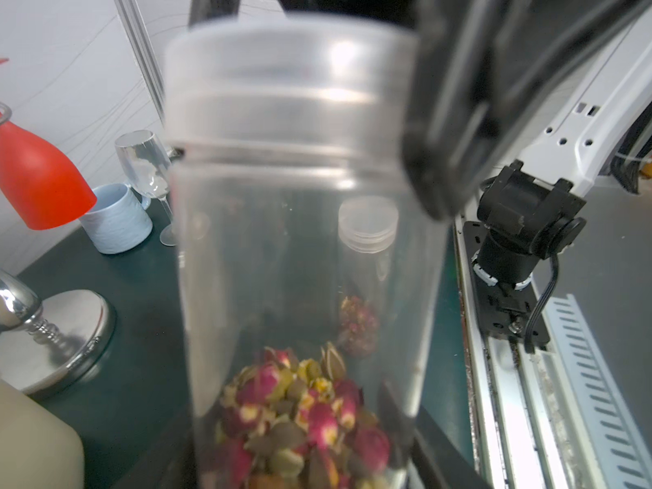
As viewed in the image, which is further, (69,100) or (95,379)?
(69,100)

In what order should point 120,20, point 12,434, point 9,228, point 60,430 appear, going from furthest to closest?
point 120,20
point 9,228
point 60,430
point 12,434

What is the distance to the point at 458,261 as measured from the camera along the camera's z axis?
1.460 ft

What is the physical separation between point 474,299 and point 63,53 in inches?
32.04

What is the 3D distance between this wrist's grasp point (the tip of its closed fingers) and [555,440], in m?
0.32

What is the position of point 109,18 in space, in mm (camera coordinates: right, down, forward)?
(-473, -462, 539)

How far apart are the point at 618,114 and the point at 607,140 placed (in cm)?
2.1

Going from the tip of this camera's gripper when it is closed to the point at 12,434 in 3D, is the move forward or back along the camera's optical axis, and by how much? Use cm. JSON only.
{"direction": "forward", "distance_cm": 6.8}

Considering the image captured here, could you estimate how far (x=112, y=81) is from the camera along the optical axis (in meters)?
0.56

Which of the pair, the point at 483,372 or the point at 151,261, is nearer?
the point at 483,372

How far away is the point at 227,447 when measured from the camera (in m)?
0.06

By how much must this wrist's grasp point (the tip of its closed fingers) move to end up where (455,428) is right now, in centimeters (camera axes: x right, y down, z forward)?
(13.6, 12.3, 19.5)

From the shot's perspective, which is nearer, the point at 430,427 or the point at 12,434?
the point at 430,427

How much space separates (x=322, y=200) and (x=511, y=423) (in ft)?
1.15

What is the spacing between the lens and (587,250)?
1.473 feet

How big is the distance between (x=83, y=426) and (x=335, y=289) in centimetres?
38.7

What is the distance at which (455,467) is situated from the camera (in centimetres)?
5.9

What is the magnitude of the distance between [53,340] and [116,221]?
7.53 inches

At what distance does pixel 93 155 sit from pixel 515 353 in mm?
814

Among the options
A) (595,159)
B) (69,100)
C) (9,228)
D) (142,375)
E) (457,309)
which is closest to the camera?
(595,159)

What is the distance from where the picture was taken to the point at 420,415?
0.222 ft

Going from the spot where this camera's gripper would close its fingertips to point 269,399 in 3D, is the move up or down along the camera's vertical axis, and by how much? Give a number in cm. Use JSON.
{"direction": "up", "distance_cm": 1.7}

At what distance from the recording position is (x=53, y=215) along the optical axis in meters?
0.30

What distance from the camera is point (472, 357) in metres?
0.34

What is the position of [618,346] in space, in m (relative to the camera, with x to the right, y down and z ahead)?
(0.328, 0.108, 0.348)

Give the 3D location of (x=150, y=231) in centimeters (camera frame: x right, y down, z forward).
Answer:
(-34.0, -2.4, 49.5)

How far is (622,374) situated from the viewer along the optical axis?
32.7cm
